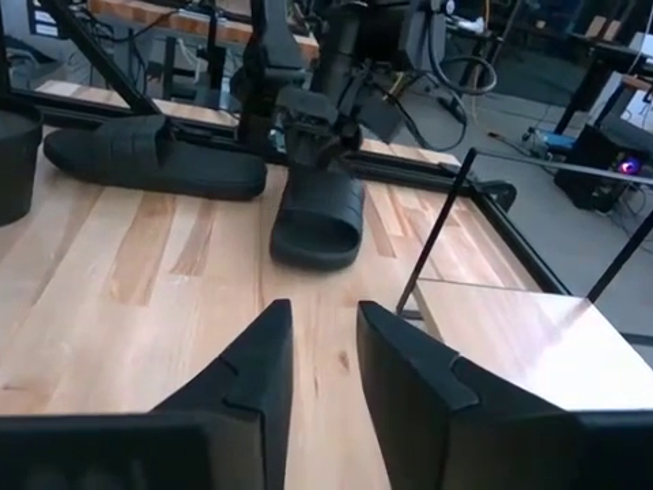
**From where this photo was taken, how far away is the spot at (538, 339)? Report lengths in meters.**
0.402 meters

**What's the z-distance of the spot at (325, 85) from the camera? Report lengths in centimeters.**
46.1 centimeters

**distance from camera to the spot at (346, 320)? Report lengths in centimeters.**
42.5 centimeters

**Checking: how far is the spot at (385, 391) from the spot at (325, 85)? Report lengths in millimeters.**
423 millimeters

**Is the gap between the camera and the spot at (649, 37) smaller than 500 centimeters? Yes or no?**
yes

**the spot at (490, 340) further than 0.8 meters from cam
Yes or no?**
no

